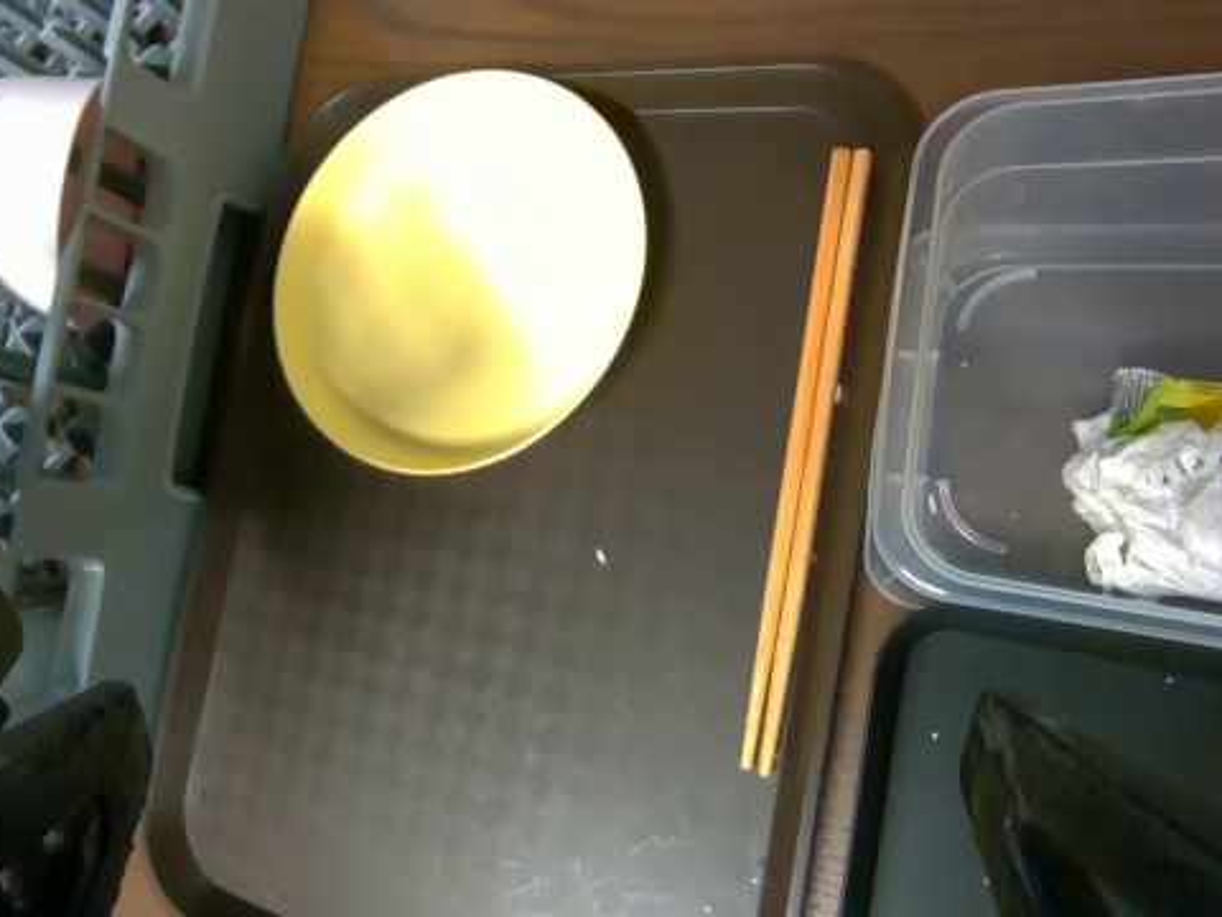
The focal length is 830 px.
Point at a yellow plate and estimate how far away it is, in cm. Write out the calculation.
Position in the image: (464, 266)
Opposite edges: (311, 421), (607, 126)
Size in the image = √((607 − 311)² + (421 − 126)²) = 418 px
True size ≈ 18.5 cm
Depth = focal length × true size ÷ size in the image = 830 × 18.5 ÷ 418 = 36.7 cm
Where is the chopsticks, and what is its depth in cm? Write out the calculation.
Position in the image: (805, 459)
Opposite edges: (758, 772), (853, 148)
Size in the image = √((853 − 758)² + (772 − 148)²) = 631 px
True size ≈ 23.9 cm
Depth = focal length × true size ÷ size in the image = 830 × 23.9 ÷ 631 = 31.4 cm
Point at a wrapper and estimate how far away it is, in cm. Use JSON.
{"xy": [1215, 497], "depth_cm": 22.9}
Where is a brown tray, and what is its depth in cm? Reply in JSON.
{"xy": [505, 689], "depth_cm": 34.2}
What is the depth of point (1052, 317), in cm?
28.2
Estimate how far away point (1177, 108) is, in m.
0.23
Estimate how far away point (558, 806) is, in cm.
32.6
